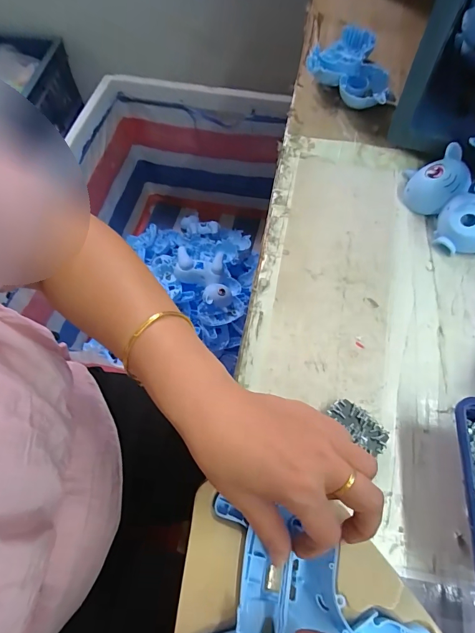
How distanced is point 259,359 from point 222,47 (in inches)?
37.22

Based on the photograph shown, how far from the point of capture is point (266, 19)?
79.2 cm

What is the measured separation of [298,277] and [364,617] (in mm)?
291

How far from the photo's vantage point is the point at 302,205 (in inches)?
17.59

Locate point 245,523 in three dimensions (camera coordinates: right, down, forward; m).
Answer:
(0.006, 0.151, 0.259)

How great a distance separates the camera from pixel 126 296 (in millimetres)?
295

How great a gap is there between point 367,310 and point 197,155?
0.968m

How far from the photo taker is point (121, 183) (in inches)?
51.20

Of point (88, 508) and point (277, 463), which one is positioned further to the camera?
point (88, 508)

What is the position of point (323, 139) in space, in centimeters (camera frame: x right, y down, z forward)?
(11.4, -23.1, 49.0)

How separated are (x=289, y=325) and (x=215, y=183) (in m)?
1.006

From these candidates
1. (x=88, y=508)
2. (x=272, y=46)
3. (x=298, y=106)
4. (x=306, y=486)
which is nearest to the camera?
(x=306, y=486)

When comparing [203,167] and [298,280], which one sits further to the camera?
[203,167]

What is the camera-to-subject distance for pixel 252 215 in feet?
4.219

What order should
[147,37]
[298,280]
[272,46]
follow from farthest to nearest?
[147,37], [272,46], [298,280]

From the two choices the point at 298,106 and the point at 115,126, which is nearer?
the point at 298,106

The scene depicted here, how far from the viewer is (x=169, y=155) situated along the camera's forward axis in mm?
1197

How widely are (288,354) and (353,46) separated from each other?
0.479m

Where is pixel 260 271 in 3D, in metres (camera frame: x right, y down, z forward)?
(0.026, -0.047, 0.398)

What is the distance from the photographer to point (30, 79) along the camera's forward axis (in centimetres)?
115.2

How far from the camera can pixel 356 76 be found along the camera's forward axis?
0.511 m

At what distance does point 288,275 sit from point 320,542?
0.848ft

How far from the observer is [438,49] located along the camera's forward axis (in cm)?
38.0
